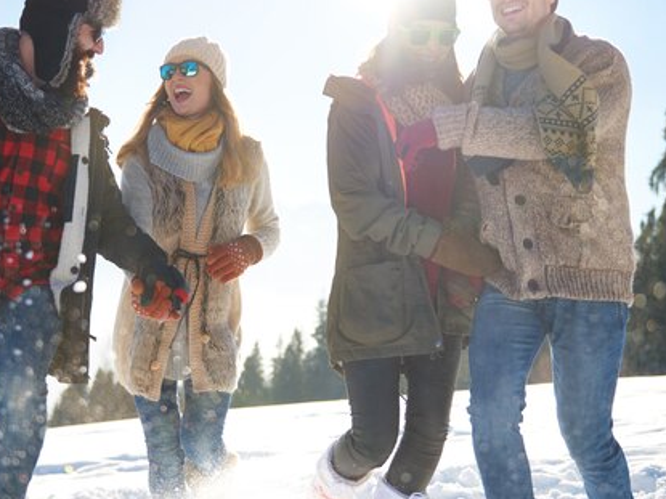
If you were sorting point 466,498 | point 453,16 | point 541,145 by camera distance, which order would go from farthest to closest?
1. point 466,498
2. point 453,16
3. point 541,145

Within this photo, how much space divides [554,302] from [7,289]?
2288 millimetres

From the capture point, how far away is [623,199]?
2853 millimetres

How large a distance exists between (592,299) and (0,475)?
2540mm

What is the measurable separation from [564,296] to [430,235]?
0.58 metres

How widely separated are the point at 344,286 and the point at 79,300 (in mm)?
1214

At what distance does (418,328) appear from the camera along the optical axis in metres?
2.97

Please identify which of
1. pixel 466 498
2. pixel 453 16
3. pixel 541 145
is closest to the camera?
pixel 541 145

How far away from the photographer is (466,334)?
125 inches

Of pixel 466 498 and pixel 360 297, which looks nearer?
pixel 360 297

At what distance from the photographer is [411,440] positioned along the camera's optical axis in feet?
10.3

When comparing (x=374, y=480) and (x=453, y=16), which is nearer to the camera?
(x=453, y=16)

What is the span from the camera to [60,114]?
2.94 meters

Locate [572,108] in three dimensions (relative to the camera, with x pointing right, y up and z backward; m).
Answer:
(0.93, 0.55, -2.70)

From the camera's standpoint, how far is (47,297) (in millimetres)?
2964

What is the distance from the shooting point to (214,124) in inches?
141

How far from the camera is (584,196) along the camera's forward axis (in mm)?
2781

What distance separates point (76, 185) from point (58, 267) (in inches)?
15.0

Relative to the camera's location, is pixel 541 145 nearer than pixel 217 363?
Yes

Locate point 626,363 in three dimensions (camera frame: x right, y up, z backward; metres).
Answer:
(12.40, -4.82, -29.67)

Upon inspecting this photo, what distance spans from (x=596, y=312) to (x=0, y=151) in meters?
2.55

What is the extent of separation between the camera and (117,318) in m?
3.59

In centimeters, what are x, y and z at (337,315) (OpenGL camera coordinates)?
(2, -30, -312)
